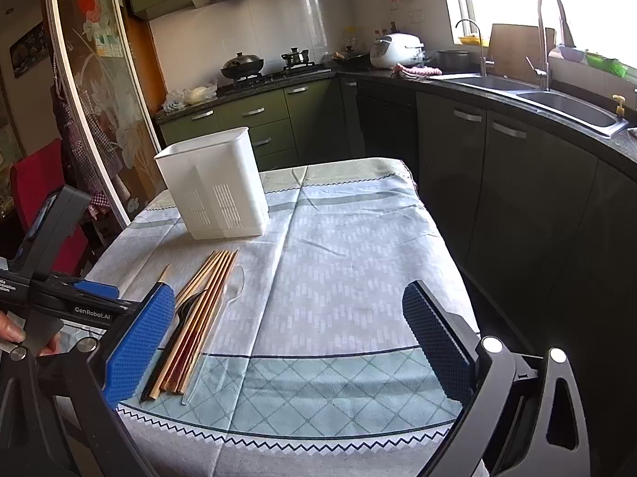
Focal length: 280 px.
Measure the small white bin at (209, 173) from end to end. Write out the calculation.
True span: about 16.5 cm
Endpoints: (199, 137), (225, 237)
Span in pixels = sqrt((225 - 199)^2 + (237 - 137)^2) = 103 px
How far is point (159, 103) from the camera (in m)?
1.88
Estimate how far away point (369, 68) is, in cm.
150.6
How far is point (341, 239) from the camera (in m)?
0.38
